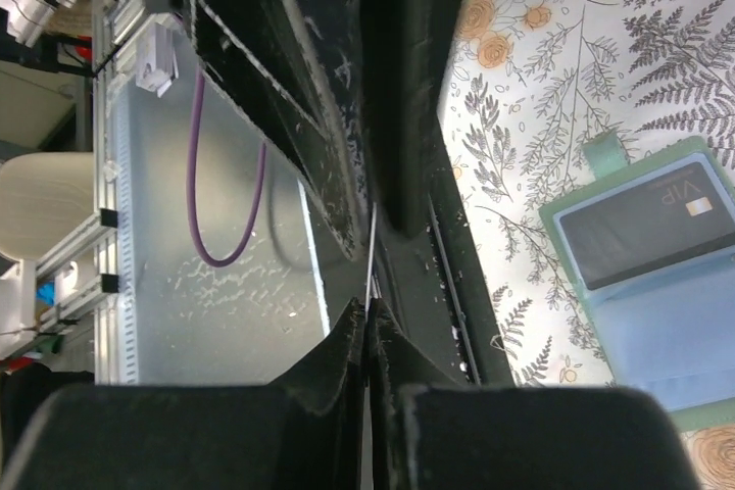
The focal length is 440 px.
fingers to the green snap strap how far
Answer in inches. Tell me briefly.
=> 9 in from the fingertips.
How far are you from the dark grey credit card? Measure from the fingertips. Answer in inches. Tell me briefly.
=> Approximately 8 in.
